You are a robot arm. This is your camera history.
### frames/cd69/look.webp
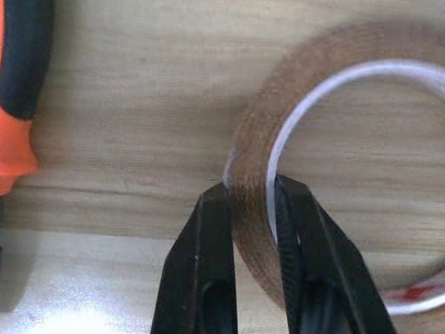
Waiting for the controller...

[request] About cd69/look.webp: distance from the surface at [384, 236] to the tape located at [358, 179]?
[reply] 2.4 cm
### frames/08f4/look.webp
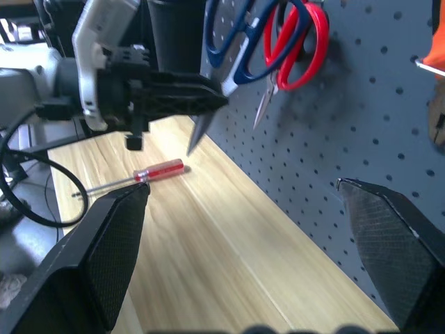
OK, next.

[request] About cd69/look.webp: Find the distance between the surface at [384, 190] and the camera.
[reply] 11.1 cm
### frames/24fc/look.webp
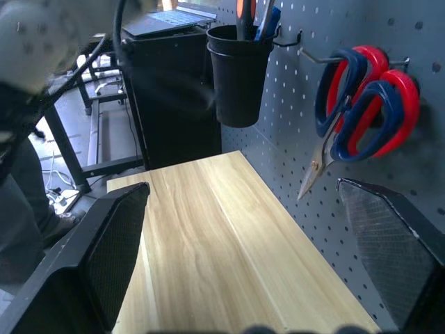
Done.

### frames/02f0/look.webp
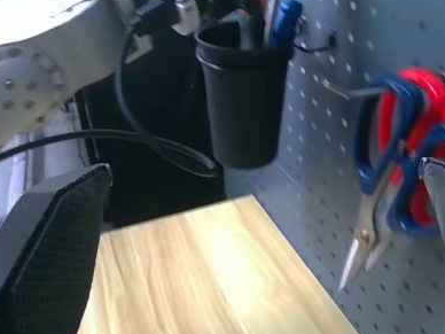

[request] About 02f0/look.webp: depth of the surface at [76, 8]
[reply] 24.4 cm
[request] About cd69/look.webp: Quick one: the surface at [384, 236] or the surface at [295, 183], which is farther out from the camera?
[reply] The surface at [384, 236]
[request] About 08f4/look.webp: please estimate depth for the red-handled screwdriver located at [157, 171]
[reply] 46.5 cm
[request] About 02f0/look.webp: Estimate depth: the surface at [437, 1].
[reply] 24.5 cm
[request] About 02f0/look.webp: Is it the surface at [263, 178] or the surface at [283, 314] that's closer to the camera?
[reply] The surface at [283, 314]
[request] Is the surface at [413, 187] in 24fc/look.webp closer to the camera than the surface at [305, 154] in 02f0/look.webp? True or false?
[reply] True
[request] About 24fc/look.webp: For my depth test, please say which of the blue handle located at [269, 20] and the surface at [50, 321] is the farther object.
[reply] The blue handle located at [269, 20]
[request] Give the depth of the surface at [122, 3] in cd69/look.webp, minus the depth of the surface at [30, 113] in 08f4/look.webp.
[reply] -10.9 cm
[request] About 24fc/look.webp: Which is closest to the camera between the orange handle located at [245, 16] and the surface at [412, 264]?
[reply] The surface at [412, 264]
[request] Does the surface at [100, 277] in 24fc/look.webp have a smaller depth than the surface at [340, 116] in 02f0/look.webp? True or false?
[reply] True
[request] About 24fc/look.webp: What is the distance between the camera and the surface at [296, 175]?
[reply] 40.8 cm
